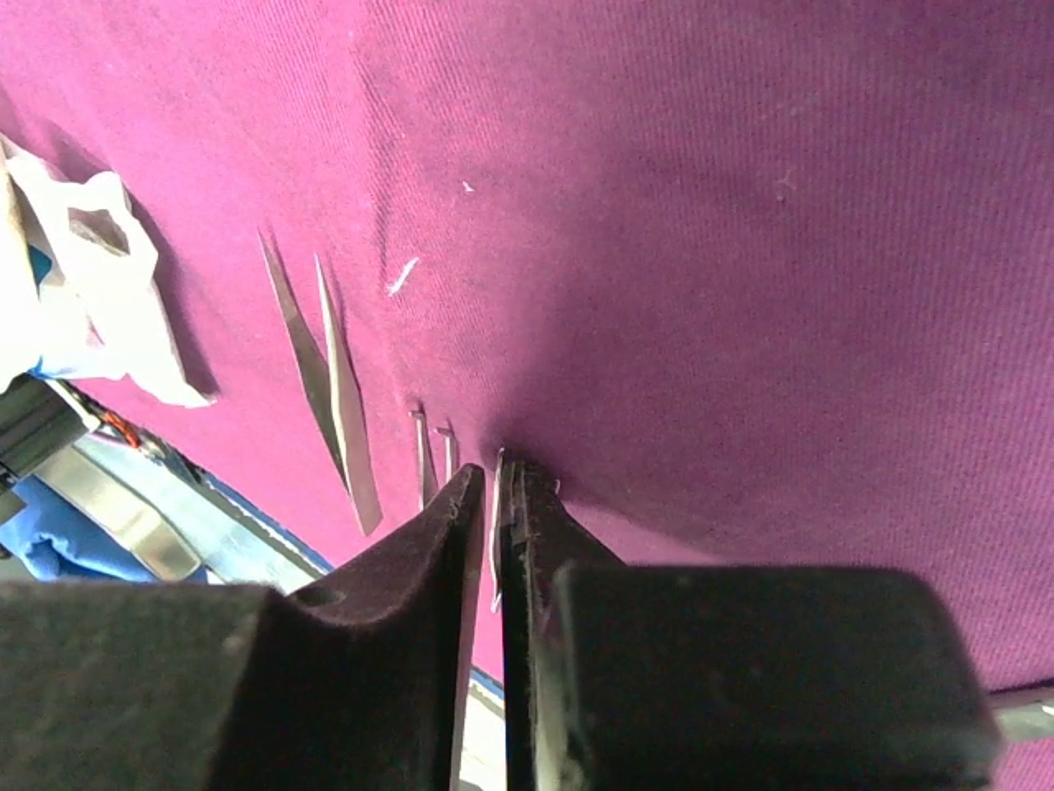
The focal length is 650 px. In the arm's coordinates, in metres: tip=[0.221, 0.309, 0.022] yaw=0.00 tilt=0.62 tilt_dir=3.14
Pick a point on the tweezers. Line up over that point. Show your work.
Tweezers: pixel (331, 388)
Spot straight below the gripper: (504, 460)
Gap right in the picture ≈ -0.053 m
Gap up in the picture ≈ -0.005 m (measured parallel to the ground, though from here the point appears above the landing spot)
Picture right, in the arm's axes = (cos(yaw), sin(yaw)) = (cos(0.00), sin(0.00)) = (1.000, 0.000)
Picture up, in the arm's axes = (-sin(yaw), cos(yaw)) = (0.000, 1.000)
Move = gap right * picture right + gap up * picture up = -0.053 * (1.000, 0.000) + (-0.005) * (0.000, 1.000) = (-0.053, -0.005) m
Target = tip + move = (0.221, 0.309) + (-0.053, -0.005) = (0.168, 0.304) m
Distance to move = sqrt((-0.053)^2 + (-0.005)^2) = 0.053 m
Lined up already (within 0.02 m)? 0.053 >= 0.02, so no
